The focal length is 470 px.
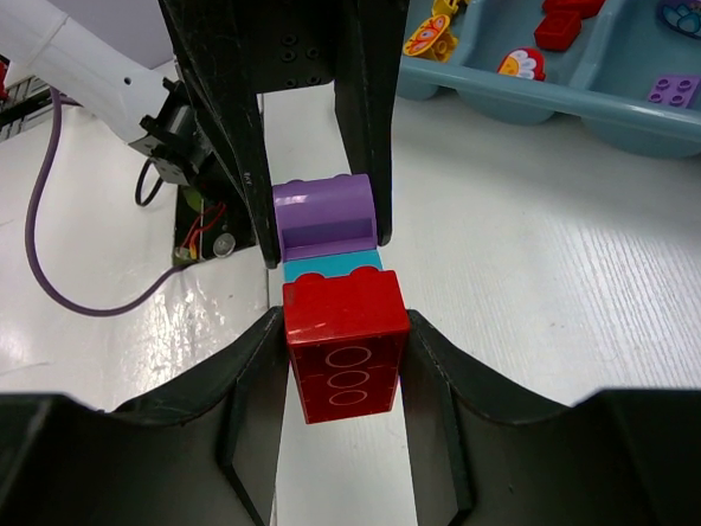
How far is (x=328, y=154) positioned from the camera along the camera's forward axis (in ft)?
1.775

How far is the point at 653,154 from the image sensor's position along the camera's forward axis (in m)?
0.392

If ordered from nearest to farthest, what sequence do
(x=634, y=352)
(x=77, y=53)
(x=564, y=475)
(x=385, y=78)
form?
(x=564, y=475) < (x=385, y=78) < (x=634, y=352) < (x=77, y=53)

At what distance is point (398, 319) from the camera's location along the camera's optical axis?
12.1 cm

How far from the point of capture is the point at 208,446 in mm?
67

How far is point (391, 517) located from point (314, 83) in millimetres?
331

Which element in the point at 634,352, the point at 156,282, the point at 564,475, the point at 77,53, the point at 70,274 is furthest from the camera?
the point at 70,274

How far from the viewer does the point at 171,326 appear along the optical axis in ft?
1.735

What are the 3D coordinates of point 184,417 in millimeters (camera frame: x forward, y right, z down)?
(64, -23, 21)

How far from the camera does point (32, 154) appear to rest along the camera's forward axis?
0.791 meters

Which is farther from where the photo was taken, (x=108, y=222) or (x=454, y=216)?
(x=108, y=222)

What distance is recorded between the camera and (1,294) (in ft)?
2.207

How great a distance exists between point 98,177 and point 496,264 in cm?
59.6

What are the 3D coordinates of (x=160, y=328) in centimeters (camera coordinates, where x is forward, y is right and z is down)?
(53.3, -21.8, 7.5)

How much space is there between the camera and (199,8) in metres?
0.123

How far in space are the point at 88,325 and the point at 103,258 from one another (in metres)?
0.091

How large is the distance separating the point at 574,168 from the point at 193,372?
42.2 centimetres

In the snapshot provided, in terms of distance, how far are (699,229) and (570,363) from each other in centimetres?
14.8

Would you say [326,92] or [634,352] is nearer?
[634,352]

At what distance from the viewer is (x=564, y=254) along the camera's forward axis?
400 millimetres

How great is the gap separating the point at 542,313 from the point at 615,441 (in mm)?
383

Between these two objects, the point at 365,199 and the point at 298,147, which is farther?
the point at 298,147

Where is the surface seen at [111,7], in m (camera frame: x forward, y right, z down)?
(0.638, -0.336, -0.360)
